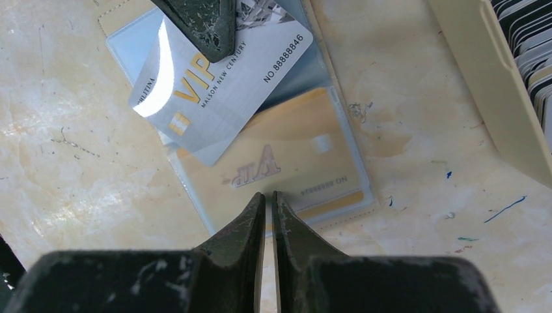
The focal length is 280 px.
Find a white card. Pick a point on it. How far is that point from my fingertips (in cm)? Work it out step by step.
Where the fingertips would meet: at (268, 197), depth ≈ 14.9 cm
White card: at (198, 97), depth ≈ 13.1 cm
Forward = object depth - fingertip depth = 13.1 - 14.9 = -1.8 cm
Right of the fingertips ≈ -3.2 cm
Down from the fingertips ≈ -4.9 cm
Straight-line distance = sqrt(forward^2 + right^2 + down^2) = sqrt((-1.8)^2 + (-3.2)^2 + (-4.9)^2) = 6.1 cm
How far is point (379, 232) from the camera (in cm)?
17.0
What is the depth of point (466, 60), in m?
0.12
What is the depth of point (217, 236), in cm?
8.7
